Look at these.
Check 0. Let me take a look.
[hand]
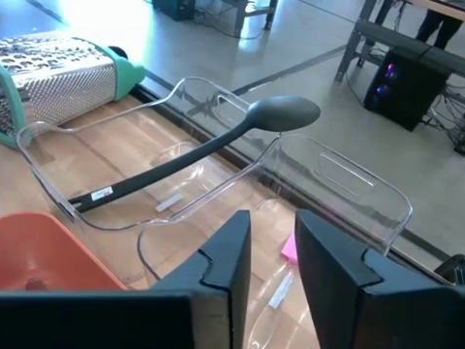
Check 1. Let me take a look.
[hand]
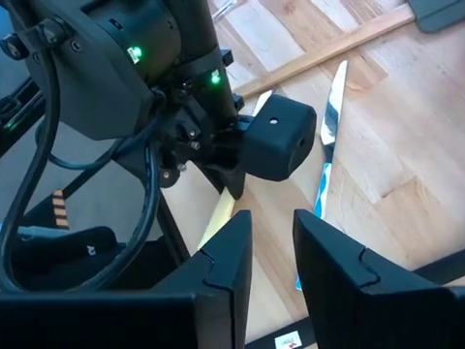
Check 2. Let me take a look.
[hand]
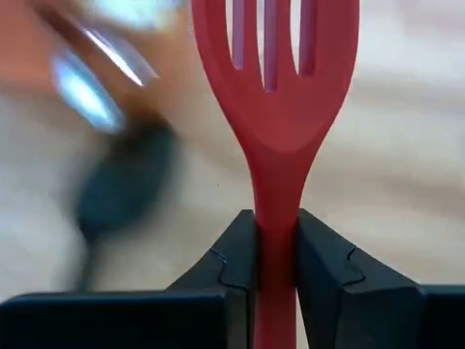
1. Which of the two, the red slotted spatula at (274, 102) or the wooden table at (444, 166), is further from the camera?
the wooden table
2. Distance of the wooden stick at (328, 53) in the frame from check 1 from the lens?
32.7 cm
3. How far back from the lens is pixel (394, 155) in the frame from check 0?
221.5 cm
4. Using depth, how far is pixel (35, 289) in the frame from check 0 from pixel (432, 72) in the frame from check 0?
266.8 cm
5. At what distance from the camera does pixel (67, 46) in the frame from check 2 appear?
23.3 cm
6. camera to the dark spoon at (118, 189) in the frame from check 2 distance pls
21.4 cm
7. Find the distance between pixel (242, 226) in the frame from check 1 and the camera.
9.1 cm
